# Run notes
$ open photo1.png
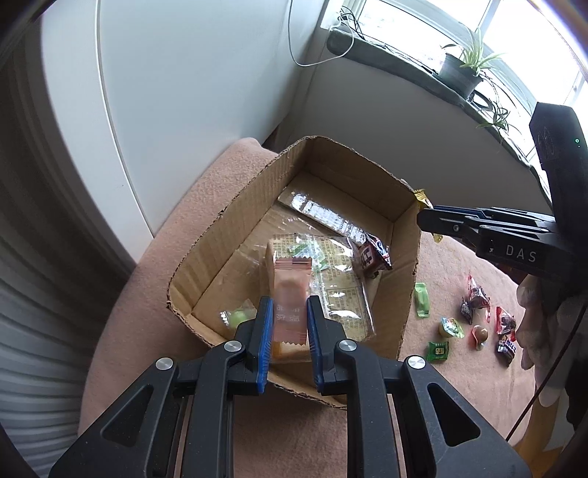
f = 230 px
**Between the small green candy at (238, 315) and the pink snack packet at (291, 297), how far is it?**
Approx. 3.0 in.

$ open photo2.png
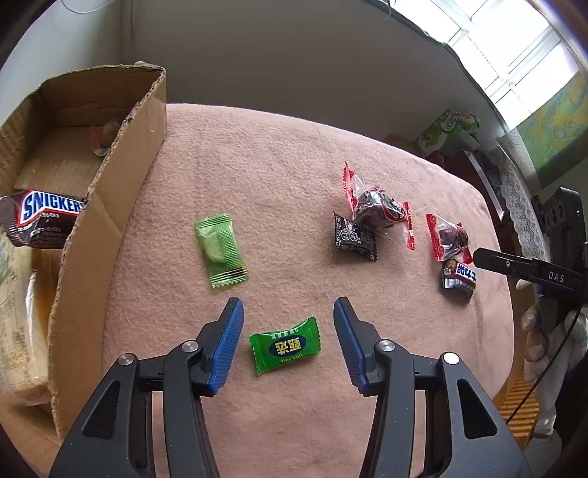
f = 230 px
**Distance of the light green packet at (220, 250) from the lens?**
Approx. 5.3 in.

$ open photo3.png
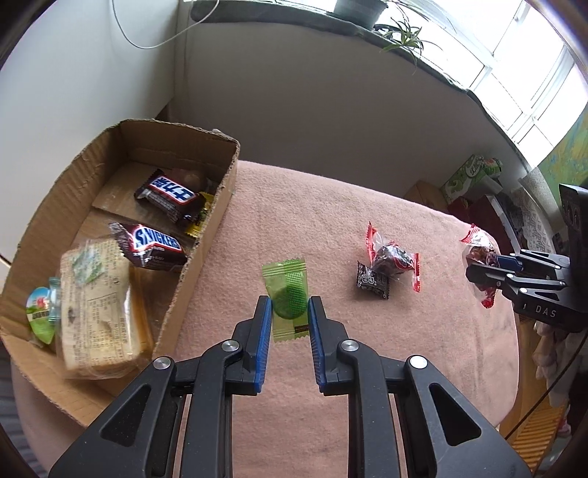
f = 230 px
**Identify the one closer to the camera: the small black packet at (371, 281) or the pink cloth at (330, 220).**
The small black packet.

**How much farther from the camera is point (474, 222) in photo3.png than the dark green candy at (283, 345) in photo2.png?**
21.0 in.

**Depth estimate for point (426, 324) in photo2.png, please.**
Approx. 7.0 in.

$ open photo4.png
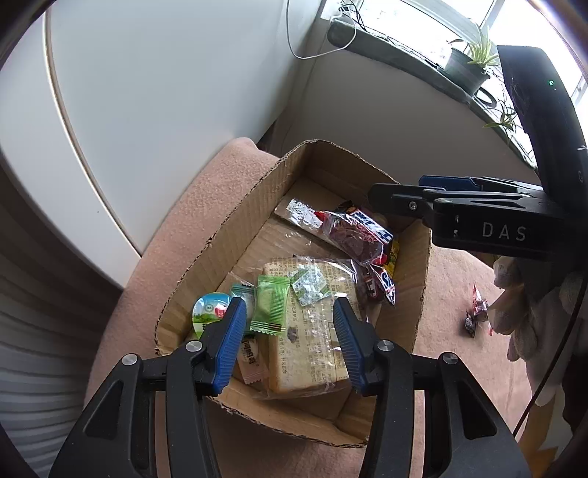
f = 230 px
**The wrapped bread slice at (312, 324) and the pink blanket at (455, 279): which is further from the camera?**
The pink blanket.

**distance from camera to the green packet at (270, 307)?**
Approx. 6.5 in.

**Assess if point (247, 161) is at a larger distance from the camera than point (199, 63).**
Yes.

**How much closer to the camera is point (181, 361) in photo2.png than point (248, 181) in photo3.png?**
7.2 in.

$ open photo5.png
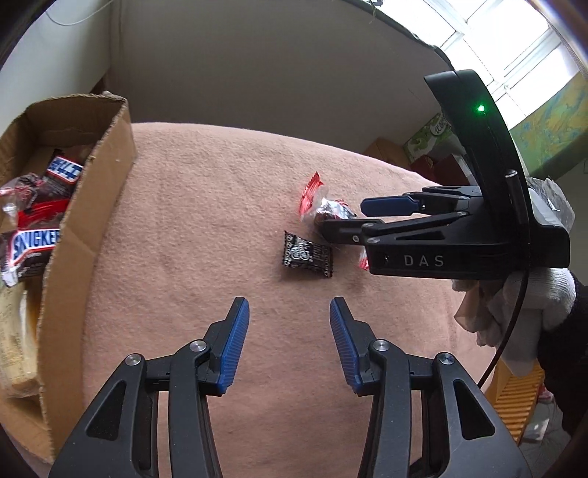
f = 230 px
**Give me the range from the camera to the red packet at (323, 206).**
Approx. 7.2 in.

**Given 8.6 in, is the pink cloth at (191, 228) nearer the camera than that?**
Yes.

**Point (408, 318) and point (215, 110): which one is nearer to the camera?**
Point (408, 318).

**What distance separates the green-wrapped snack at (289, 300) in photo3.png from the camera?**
Approx. 4.7 in.

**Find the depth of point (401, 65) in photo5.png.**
Approx. 17.8 in.

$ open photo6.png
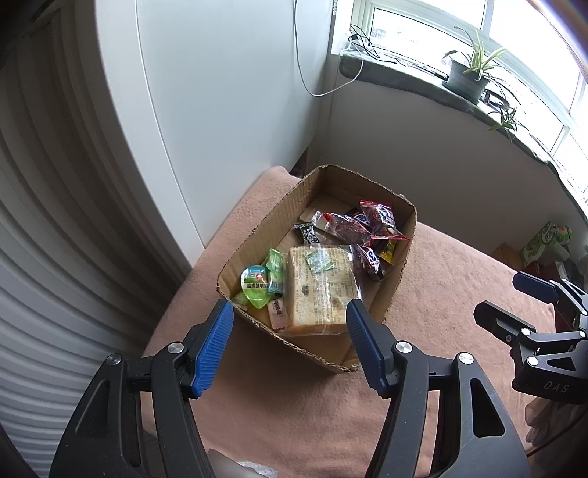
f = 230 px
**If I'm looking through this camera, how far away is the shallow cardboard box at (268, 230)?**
Approx. 11.1 in.

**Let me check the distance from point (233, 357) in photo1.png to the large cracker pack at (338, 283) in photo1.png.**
Approx. 5.1 in.

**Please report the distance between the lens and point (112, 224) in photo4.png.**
Approx. 5.3 in.

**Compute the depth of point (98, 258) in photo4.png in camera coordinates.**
Approx. 4.8 in.

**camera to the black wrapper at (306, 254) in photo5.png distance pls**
Approx. 6.9 in.

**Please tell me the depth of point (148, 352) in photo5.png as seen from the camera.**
Approx. 4.6 in.

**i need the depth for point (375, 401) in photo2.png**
Approx. 5.3 in.

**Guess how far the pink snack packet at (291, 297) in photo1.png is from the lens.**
Approx. 4.7 in.

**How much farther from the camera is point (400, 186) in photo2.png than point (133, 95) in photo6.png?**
4.7 in.

